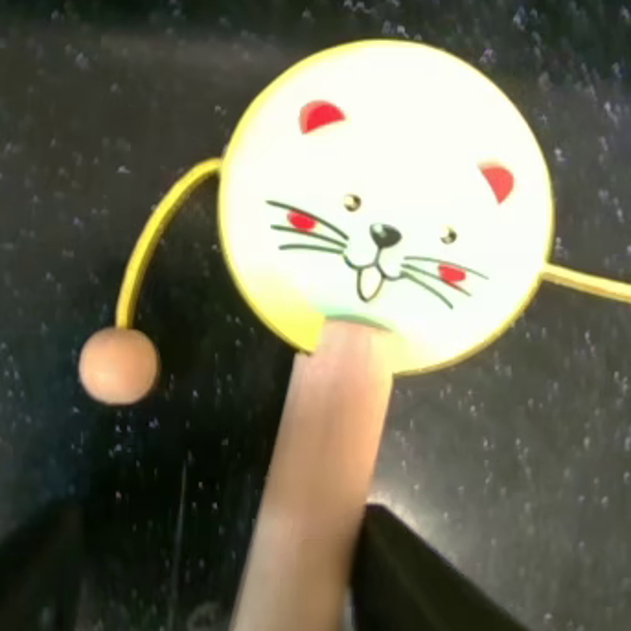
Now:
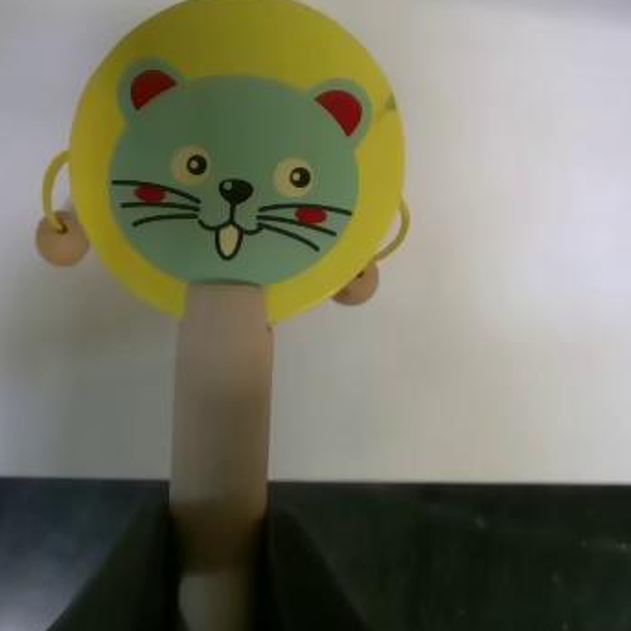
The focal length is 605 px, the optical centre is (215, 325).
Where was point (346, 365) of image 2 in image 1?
out of view
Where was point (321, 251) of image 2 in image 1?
moved
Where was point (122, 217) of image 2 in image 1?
moved
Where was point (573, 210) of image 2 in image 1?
out of view
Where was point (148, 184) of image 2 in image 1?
moved
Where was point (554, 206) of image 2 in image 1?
out of view
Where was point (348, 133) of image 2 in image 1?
moved
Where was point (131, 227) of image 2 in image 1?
moved
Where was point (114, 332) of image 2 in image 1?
out of view
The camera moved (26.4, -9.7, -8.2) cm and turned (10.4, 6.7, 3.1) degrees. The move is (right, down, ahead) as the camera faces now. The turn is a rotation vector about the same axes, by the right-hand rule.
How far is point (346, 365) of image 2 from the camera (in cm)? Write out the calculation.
In image 1: out of view, so can't triangulate
Depth ≈ 15.7 cm
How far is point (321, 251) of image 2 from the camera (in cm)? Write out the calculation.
In image 1: it moved, so can't triangulate
Depth ≈ 8.8 cm
